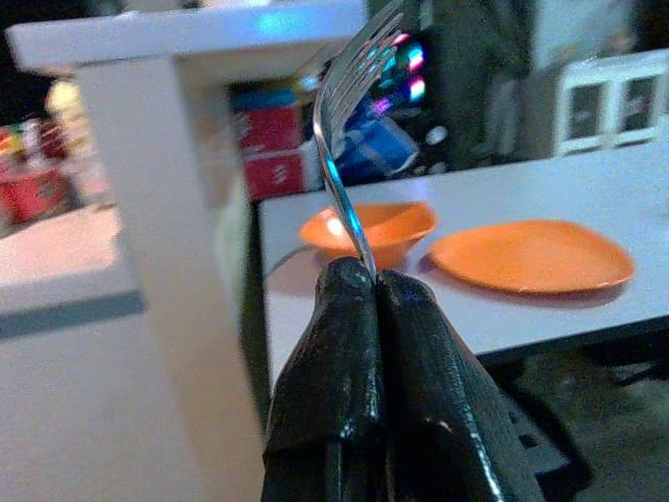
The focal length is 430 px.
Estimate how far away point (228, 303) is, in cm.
48.3
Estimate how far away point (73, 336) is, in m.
0.466
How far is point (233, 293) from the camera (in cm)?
52.7
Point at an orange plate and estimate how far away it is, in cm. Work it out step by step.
Pixel: (579, 266)
Edges: (430, 256), (628, 256)
Span in pixels = 628 - 430 = 198 px
Real span ≈ 22.4 cm
Distance = focal length * real span / span in pixels = 430 * 22.4 / 198 = 48.6 cm
